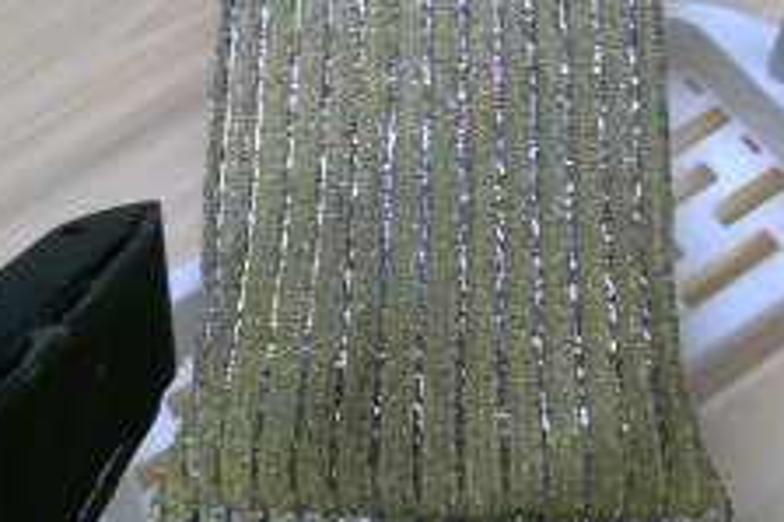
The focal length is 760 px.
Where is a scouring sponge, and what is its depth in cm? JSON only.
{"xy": [442, 211], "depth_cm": 13.2}
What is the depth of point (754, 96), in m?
0.151
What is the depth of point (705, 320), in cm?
14.0
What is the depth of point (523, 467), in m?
0.116
